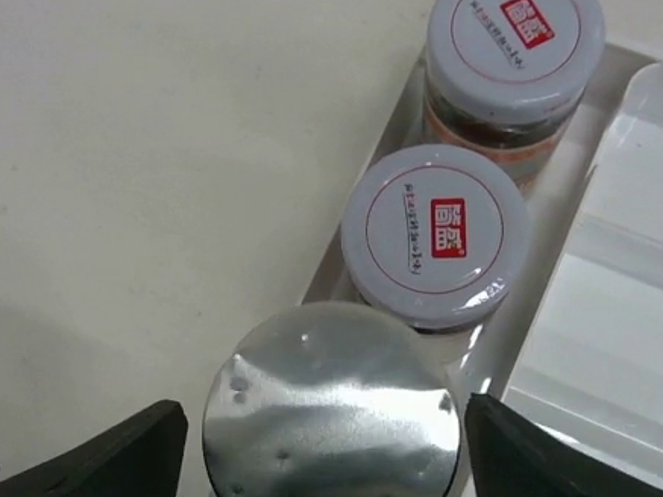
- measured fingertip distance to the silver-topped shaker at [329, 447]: 2 centimeters
